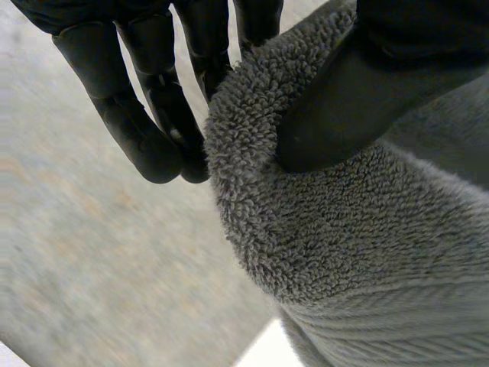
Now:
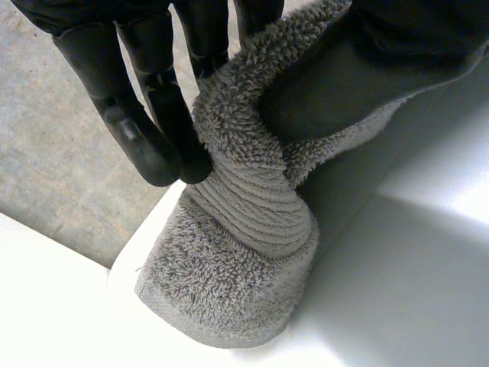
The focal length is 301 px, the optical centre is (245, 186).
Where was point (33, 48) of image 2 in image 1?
[131, 220]
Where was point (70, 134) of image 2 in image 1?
[145, 302]
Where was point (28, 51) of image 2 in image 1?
[126, 222]
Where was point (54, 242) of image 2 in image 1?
out of view
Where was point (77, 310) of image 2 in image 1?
out of view
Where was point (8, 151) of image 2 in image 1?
[83, 317]
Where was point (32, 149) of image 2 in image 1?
[106, 316]
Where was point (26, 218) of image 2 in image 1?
out of view
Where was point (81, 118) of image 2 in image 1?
[159, 286]
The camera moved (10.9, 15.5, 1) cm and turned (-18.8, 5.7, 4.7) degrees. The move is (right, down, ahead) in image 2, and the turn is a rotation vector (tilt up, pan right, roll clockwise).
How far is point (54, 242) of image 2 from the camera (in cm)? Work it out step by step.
In image 1: out of view, so can't triangulate
Estimated depth ≈ 62.4 cm
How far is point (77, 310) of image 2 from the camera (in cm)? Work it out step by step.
In image 1: out of view, so can't triangulate
Estimated depth ≈ 49.0 cm
